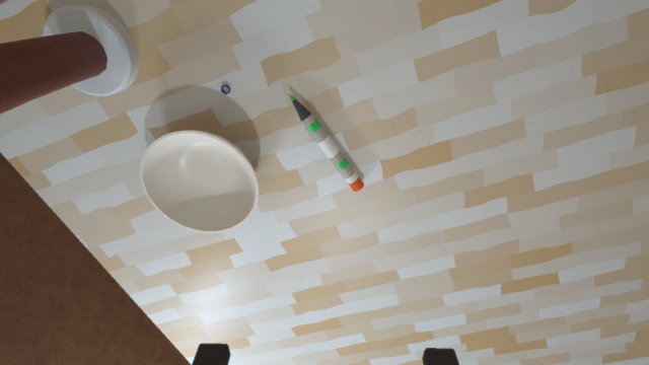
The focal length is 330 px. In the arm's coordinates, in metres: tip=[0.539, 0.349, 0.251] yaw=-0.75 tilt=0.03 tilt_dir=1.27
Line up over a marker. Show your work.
Marker: pixel (328, 146)
Where the gripper would land: (333, 102)
Error right in the picture ≈ -0.005 m
Error up in the picture ≈ -0.049 m
Picture right, in the arm's axes = (cos(yaw), sin(yaw)) = (cos(-0.75), sin(-0.75)) = (0.732, -0.682)
Picture up, in the arm's axes = (-sin(yaw), cos(yaw)) = (0.682, 0.732)
Move = error right × picture right + error up × picture up = -0.005 × (0.732, -0.682) + (-0.049) × (0.682, 0.732) = (-0.037, -0.032) m
Target = tip + move = (0.539, 0.349) + (-0.037, -0.032) = (0.502, 0.317) m
Length of the move = √((-0.037)² + (-0.032)²) = 0.049 m
Lined up already (within 0.02 m)? 0.049 ≥ 0.02, so no
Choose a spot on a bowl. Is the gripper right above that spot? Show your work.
Bowl: pixel (199, 180)
Where the gripper would land: (333, 102)
Error right in the picture ≈ -0.176 m
Error up in the picture ≈ -0.106 m
Picture right, in the arm's axes = (cos(yaw), sin(yaw)) = (cos(-0.75), sin(-0.75)) = (0.732, -0.682)
Picture up, in the arm's axes = (-sin(yaw), cos(yaw)) = (0.682, 0.732)
Move = error right × picture right + error up × picture up = -0.176 × (0.732, -0.682) + (-0.106) × (0.682, 0.732) = (-0.201, 0.042) m
Target = tip + move = (0.539, 0.349) + (-0.201, 0.042) = (0.338, 0.391) m
Length of the move = √((-0.201)² + 0.042²) = 0.205 m
Lined up (within 0.02 m)? 0.205 ≥ 0.02, so no
